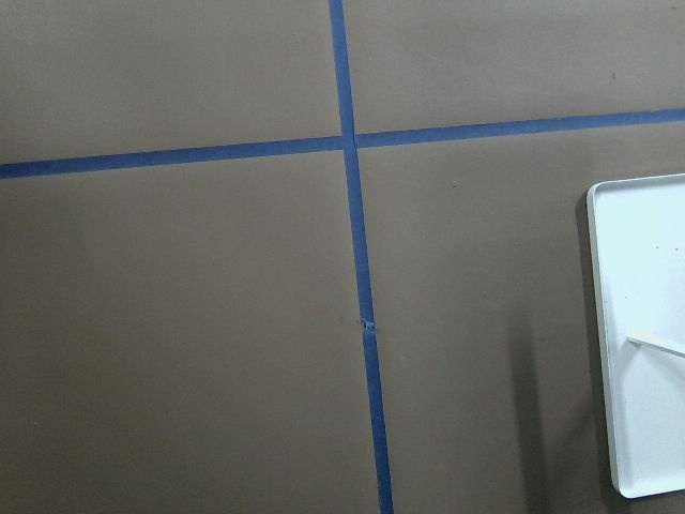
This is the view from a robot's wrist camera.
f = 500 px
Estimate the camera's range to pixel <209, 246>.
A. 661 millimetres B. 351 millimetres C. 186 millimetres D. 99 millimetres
B. 351 millimetres
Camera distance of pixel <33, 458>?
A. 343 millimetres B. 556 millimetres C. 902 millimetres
A. 343 millimetres
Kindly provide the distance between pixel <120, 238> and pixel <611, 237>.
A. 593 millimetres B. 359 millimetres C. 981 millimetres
B. 359 millimetres
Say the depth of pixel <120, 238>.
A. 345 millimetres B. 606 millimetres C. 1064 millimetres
A. 345 millimetres
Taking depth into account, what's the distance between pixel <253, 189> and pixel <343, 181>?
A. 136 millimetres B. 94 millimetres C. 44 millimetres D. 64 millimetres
D. 64 millimetres
